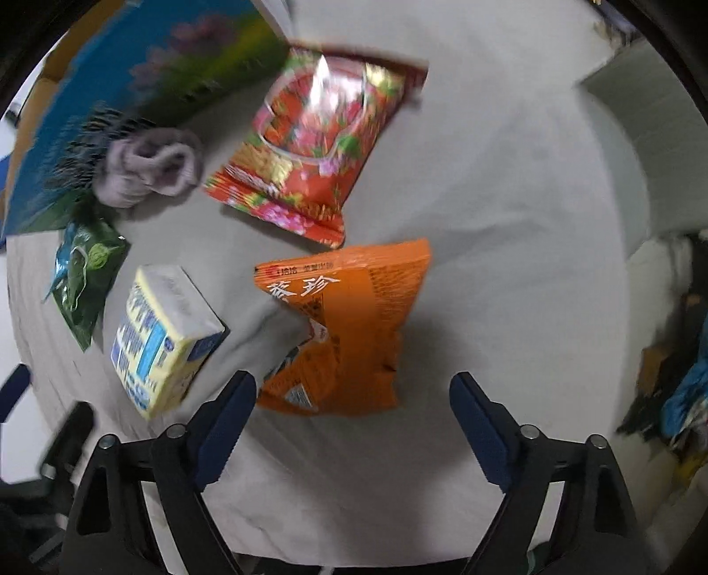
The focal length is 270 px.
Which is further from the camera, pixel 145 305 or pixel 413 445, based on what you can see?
pixel 413 445

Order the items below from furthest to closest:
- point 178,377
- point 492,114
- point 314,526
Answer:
point 314,526, point 178,377, point 492,114

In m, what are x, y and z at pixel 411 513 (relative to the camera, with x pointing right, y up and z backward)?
(0.041, -0.151, -0.144)

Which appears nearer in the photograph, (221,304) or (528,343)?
(528,343)

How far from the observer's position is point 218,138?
130 mm

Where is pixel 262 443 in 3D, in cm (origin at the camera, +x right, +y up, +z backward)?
(-5.8, -9.3, -15.1)

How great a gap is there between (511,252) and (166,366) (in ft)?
0.602

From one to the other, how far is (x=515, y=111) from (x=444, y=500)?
0.245 meters

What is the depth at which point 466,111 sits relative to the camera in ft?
0.355

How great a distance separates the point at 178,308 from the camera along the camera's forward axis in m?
0.122

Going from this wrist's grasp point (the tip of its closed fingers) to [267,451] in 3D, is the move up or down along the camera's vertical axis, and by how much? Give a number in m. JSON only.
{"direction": "down", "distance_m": 0.063}

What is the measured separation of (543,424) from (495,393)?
0.161 feet

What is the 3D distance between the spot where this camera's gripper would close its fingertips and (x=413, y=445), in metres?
0.058

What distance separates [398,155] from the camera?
11.7 centimetres

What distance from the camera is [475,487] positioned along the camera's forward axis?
0.136 metres

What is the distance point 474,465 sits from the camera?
0.133 metres

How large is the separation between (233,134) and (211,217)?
52mm

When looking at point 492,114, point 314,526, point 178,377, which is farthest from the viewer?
point 314,526

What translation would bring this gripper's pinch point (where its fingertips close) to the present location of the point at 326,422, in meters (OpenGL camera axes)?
(-0.015, -0.033, -0.012)

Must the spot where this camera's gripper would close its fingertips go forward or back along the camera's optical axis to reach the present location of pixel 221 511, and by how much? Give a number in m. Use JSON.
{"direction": "forward", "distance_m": 0.046}

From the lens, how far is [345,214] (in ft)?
0.412

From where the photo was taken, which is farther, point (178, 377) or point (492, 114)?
point (178, 377)

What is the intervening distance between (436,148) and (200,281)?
5.81 inches

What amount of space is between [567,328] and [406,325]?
9.4 cm

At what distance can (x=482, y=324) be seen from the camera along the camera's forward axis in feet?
0.403

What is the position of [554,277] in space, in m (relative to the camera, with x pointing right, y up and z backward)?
(0.106, 0.011, -0.113)

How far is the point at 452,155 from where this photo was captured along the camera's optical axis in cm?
11.3
